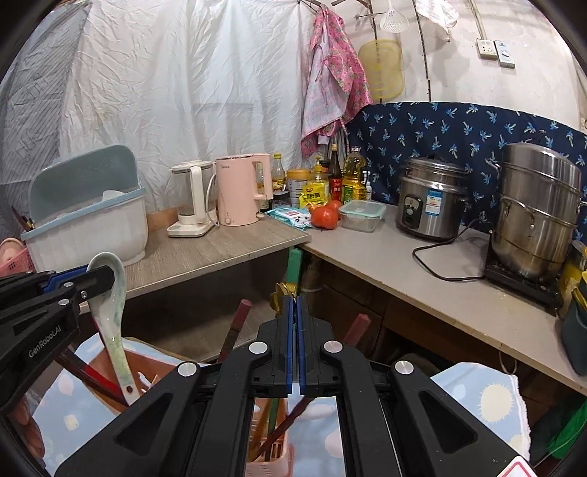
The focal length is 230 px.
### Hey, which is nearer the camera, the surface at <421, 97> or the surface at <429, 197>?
The surface at <429, 197>

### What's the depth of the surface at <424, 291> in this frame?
Roughly 43.1 centimeters

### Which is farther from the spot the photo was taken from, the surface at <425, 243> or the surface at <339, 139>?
The surface at <339, 139>

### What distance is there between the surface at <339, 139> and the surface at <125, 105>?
Roughly 97.8 centimeters

